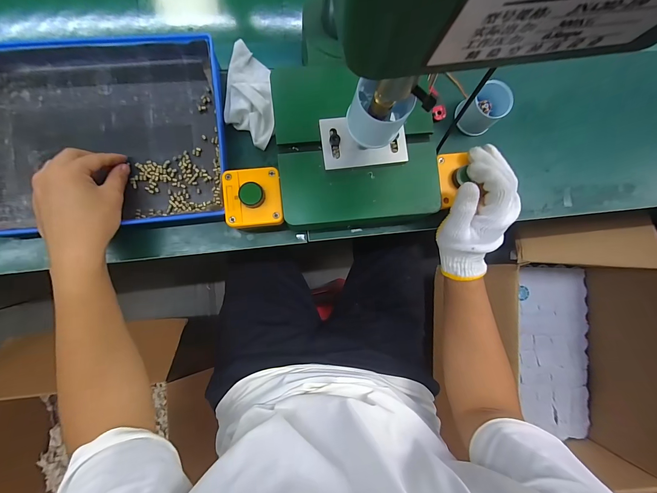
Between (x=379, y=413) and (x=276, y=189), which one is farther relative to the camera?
(x=379, y=413)

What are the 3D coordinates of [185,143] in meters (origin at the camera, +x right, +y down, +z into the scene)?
(-0.194, -0.140, 0.399)

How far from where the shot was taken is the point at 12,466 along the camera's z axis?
2.614 feet

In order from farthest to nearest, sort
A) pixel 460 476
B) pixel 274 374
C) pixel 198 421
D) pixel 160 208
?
pixel 198 421 → pixel 274 374 → pixel 160 208 → pixel 460 476

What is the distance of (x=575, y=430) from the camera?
101.5 centimetres

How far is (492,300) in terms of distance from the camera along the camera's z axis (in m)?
0.797

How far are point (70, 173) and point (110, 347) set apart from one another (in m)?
0.199

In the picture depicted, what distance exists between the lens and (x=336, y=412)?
1.251 feet

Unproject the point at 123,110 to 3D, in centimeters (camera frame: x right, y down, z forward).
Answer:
(-27.7, -18.4, 39.7)

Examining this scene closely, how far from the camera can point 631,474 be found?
34.21 inches

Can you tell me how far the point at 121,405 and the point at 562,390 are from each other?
1272mm

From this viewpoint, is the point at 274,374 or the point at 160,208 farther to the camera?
the point at 274,374

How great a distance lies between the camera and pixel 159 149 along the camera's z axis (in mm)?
396

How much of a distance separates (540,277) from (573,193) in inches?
29.71

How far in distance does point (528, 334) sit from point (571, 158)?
78.3 centimetres

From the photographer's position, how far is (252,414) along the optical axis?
436mm

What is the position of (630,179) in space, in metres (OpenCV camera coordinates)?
(0.463, -0.103, 0.451)

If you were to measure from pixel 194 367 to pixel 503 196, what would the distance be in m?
0.781

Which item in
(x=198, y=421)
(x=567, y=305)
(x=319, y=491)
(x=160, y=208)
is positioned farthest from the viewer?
(x=567, y=305)

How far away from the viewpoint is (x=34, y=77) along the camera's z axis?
0.392 m

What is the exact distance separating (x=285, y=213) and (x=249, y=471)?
283 mm

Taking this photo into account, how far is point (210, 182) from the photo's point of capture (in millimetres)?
398

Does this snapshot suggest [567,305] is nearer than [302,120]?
No
